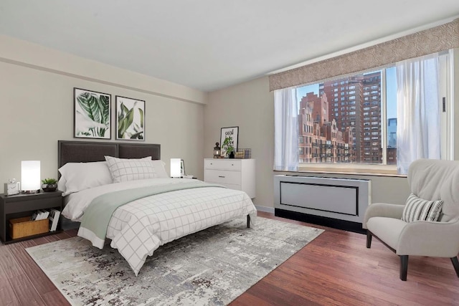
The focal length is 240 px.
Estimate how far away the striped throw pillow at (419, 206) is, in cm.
216.4
